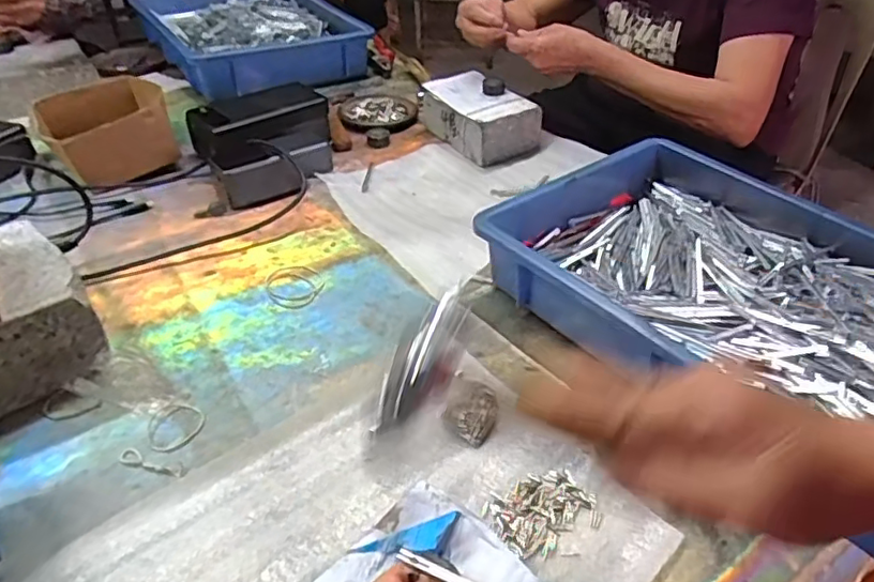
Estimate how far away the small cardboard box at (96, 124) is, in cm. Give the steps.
Edge pixels: (38, 135), (164, 95)
Real size ≈ 16.3 cm
Apparent size = √((164 − 38)² + (135 − 95)²) = 132 px
Focal length ≈ 640 px
Distance from the camera = focal length × real size / apparent size = 640 × 16.3 / 132 = 79.0 cm
